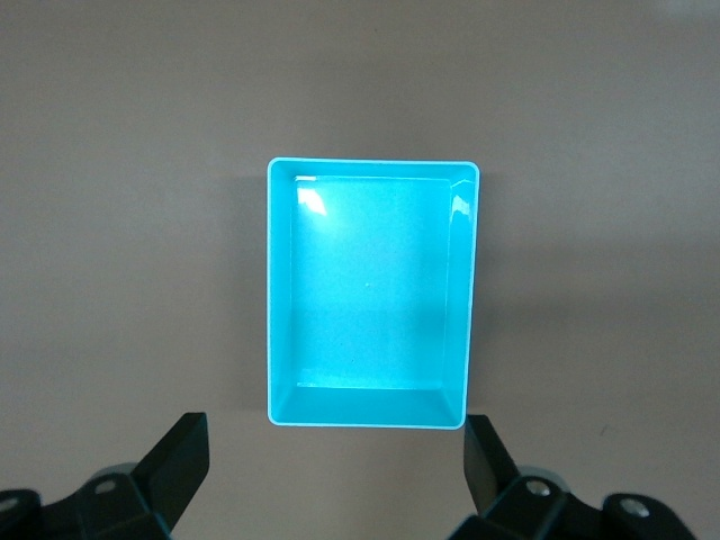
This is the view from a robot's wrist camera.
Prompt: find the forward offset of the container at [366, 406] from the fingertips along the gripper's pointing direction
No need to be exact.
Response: 41 cm

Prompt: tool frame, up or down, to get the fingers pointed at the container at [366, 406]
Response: Down

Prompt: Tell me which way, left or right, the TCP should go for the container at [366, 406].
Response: Right

